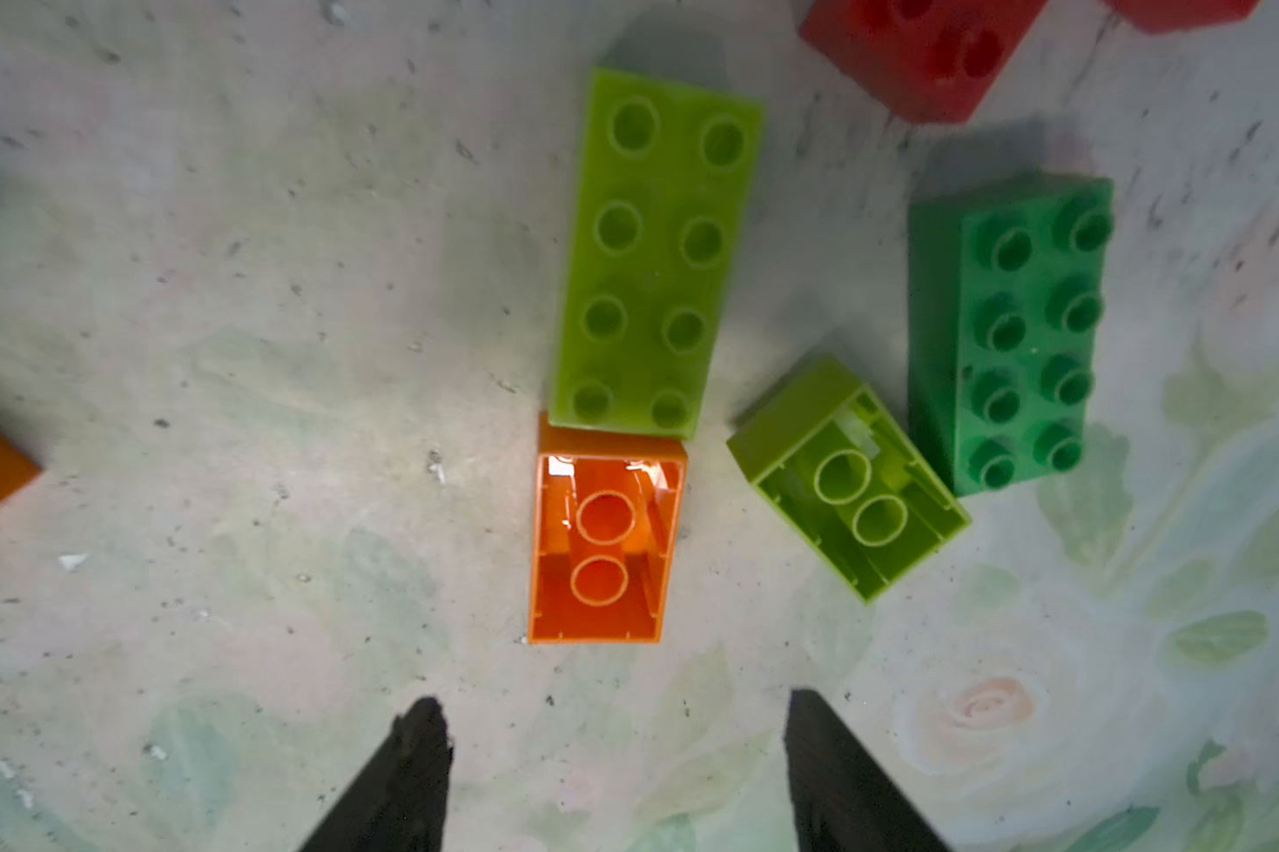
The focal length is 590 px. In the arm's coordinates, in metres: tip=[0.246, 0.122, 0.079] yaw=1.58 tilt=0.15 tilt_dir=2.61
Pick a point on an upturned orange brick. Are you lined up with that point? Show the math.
Upturned orange brick: pixel (603, 534)
Going straight down, the gripper lands at: (593, 557)
Error right in the picture: about 0.002 m
Error up in the picture: about 0.006 m
Picture right, in the arm's axes = (cos(yaw), sin(yaw)) = (cos(1.58), sin(1.58)) = (-0.009, 1.000)
Picture up, in the arm's axes = (-sin(yaw), cos(yaw)) = (-1.000, -0.009)
Move = error right * picture right + error up * picture up = 0.002 * (-0.009, 1.000) + 0.006 * (-1.000, -0.009) = (-0.006, 0.002) m
Goal = tip + move = (0.246, 0.122) + (-0.006, 0.002) = (0.240, 0.124) m
Length of the move = sqrt((-0.006)^2 + 0.002^2) = 0.006 m
Lined up (within 0.02 m)? 0.006 < 0.02, so yes
